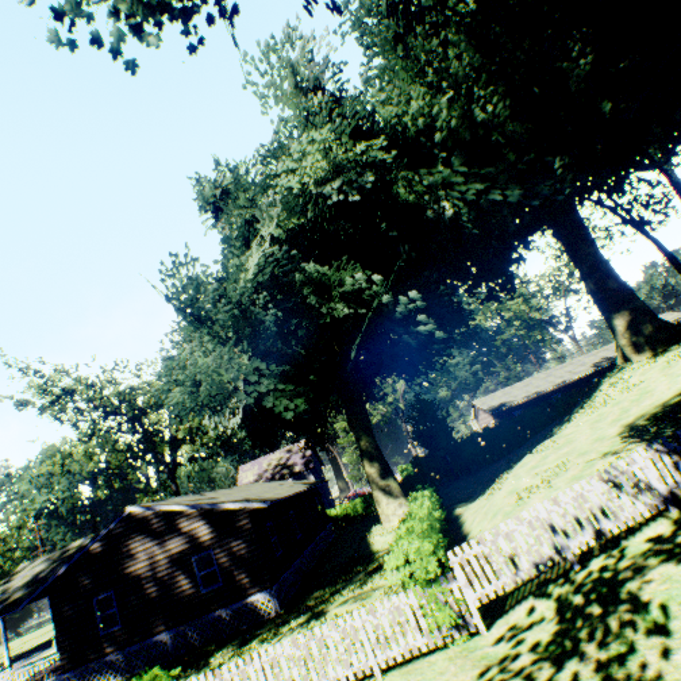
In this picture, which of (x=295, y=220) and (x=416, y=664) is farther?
(x=295, y=220)

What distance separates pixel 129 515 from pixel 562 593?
734 inches

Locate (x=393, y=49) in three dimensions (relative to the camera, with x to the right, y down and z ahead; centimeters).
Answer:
(195, -1087, 1639)

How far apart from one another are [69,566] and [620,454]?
77.8 ft

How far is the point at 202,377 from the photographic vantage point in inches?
998

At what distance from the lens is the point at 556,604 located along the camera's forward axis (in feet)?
30.3

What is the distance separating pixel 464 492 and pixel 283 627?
17.9m

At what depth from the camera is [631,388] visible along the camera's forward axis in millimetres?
21021

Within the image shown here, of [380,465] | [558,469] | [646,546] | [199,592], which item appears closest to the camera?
[646,546]

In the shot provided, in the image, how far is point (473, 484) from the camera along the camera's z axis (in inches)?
1289

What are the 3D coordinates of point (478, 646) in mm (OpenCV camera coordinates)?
(2889, 6431, 9089)

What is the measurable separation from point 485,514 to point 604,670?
35.4 feet

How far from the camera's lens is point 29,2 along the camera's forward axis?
632 centimetres

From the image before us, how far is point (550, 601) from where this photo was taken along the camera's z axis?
370 inches

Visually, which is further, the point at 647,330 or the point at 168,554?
the point at 647,330

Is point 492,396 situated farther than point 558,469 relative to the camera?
Yes

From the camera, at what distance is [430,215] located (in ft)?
75.6

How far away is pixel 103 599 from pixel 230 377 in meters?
13.5

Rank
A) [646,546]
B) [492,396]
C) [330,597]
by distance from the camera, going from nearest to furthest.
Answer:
[646,546], [330,597], [492,396]

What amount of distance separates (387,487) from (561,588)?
1850cm

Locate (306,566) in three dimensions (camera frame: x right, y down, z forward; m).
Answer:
(-2.28, 14.60, 27.60)

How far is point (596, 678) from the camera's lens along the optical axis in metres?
6.75

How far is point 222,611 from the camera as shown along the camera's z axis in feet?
61.0
